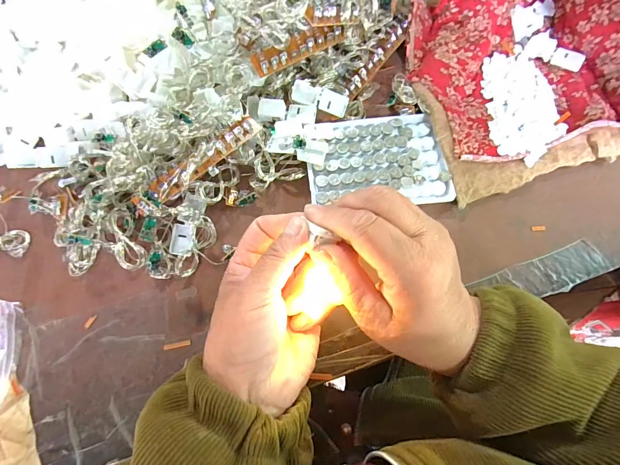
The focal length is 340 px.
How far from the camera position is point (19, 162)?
32.4 cm

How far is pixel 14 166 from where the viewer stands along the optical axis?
32.3 centimetres

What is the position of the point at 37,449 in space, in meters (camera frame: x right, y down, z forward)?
(-0.206, 0.164, 0.256)

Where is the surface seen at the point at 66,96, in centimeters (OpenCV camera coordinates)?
(-23.0, -12.8, 31.9)

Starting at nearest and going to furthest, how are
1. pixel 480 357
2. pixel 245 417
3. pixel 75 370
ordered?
pixel 245 417 → pixel 480 357 → pixel 75 370

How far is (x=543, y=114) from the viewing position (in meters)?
0.330

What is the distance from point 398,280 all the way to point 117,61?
1.050 feet

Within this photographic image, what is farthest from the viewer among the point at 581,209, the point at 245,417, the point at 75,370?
the point at 581,209

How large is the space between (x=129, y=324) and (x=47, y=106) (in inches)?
8.81

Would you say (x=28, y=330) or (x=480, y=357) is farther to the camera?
(x=28, y=330)

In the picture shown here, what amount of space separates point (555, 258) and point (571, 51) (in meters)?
0.214

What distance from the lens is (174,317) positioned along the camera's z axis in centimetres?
28.7

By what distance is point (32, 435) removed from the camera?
0.260 meters

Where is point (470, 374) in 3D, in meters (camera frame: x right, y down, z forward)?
(0.093, 0.082, 0.196)

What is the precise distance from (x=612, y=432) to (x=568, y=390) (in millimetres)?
43

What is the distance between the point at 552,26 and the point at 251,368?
1.451 ft

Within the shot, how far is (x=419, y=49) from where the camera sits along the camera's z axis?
35.5 cm

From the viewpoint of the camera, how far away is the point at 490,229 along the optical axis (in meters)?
0.307

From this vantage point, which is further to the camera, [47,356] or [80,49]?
[80,49]

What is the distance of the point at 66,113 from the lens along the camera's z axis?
0.320 meters

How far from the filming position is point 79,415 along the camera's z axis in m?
0.264

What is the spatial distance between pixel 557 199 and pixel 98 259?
0.421 meters

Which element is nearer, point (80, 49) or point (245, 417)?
point (245, 417)
